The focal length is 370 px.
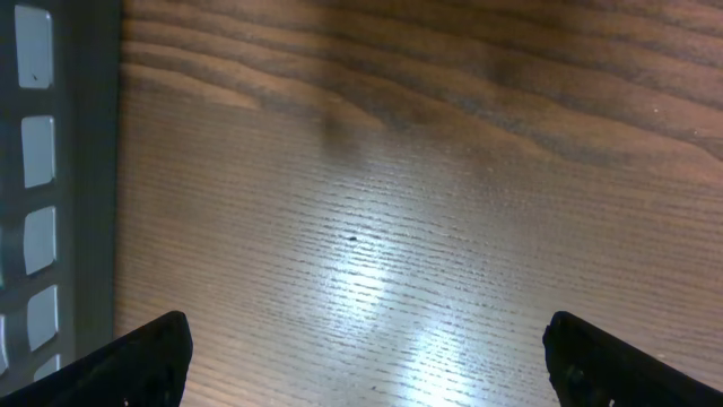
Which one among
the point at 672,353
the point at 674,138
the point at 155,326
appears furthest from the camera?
the point at 672,353

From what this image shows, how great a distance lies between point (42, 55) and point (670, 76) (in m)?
0.250

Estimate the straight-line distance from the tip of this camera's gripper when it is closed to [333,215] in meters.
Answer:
0.090

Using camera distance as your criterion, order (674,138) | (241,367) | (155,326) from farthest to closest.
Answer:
(241,367), (674,138), (155,326)

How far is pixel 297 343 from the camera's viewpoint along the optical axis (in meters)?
0.200

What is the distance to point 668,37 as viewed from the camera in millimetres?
141

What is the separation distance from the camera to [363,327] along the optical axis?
0.628 feet

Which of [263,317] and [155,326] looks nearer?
[155,326]

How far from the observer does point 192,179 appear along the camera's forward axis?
7.35 inches

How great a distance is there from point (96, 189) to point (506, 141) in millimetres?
199

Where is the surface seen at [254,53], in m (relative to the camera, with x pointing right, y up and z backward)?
(-0.050, 0.069, -0.167)

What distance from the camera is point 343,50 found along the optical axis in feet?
0.528

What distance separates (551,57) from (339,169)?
0.334 ft

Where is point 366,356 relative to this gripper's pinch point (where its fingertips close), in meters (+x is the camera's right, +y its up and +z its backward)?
(0.003, -0.047, -0.100)

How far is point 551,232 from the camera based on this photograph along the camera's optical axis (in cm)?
16.6

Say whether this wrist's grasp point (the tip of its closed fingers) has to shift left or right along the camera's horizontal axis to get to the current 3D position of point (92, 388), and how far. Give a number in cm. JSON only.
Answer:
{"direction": "left", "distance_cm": 4.9}

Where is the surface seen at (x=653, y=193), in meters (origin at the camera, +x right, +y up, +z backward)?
(0.124, 0.005, -0.155)

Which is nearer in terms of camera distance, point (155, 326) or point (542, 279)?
point (155, 326)

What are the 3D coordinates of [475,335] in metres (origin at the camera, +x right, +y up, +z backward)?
(0.056, -0.065, -0.183)

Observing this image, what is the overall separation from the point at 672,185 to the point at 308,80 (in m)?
0.163

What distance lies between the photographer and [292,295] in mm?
193

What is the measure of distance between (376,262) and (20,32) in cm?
16.9

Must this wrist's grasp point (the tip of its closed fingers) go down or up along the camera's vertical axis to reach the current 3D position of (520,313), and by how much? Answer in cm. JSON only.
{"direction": "down", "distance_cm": 1.9}

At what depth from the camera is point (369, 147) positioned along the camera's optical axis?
0.555ft

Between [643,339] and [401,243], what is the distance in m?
0.122

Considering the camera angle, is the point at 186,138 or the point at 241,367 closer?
the point at 186,138

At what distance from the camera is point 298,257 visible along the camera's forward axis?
18.8cm
